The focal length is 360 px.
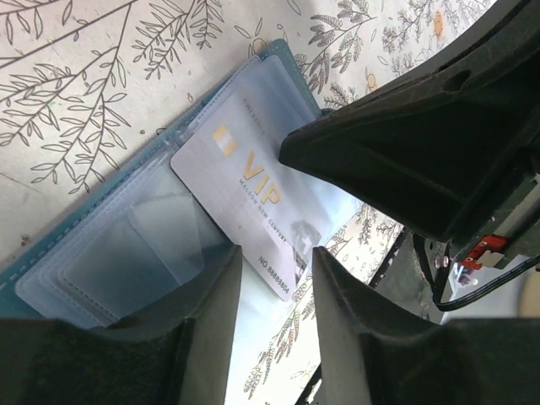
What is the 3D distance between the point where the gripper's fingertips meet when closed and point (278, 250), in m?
0.026

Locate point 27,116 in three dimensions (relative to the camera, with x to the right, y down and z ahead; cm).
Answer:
(-7.0, -2.5, 10.7)

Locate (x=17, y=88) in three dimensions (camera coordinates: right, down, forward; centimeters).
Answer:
(-7.2, -3.3, 10.5)

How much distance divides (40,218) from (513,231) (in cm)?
15.5

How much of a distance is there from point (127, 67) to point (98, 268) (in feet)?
0.227

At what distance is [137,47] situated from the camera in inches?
5.06

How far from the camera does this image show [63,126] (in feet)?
0.374

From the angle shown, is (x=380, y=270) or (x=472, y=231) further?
(x=380, y=270)

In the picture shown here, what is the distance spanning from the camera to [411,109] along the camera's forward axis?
12.3cm

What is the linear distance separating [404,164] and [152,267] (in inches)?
4.05

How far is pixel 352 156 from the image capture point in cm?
15.0

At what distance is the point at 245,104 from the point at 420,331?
122 mm

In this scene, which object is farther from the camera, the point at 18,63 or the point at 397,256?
the point at 397,256

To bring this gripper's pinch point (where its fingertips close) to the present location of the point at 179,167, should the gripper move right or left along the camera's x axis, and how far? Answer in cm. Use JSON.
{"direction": "left", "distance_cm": 3.8}

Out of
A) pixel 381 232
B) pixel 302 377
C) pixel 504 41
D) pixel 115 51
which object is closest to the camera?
pixel 504 41

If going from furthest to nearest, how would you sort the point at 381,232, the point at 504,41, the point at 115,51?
the point at 381,232 → the point at 115,51 → the point at 504,41

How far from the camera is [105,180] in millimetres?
123

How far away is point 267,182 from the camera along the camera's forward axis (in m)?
0.169

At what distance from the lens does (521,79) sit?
0.338 ft

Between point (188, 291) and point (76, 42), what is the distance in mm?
85

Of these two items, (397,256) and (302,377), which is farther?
(397,256)

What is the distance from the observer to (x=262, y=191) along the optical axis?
0.548 feet

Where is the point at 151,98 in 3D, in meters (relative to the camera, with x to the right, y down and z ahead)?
(-0.043, -0.038, 0.133)

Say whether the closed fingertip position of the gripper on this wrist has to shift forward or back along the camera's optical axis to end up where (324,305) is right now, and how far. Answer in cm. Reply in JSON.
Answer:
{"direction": "back", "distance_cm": 4.5}

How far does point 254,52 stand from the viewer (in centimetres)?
16.6

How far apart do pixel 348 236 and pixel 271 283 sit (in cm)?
7.5

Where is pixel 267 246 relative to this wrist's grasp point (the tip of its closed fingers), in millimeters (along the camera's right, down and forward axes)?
(-4, 0, 21)
